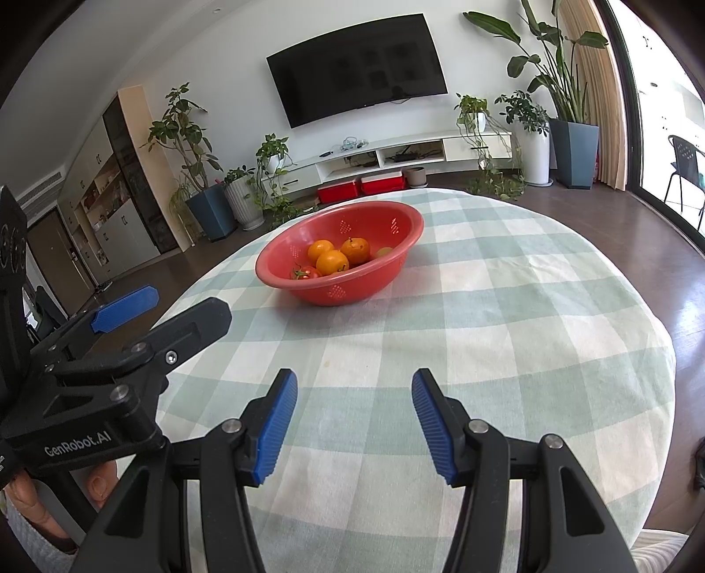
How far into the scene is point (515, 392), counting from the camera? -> 0.155 m.
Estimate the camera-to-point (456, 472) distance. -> 0.063 m.
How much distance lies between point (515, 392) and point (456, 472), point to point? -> 0.124 m.
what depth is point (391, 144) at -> 1.733 m.
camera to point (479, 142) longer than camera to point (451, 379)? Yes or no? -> Yes.
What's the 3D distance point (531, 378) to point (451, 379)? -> 0.061 m.
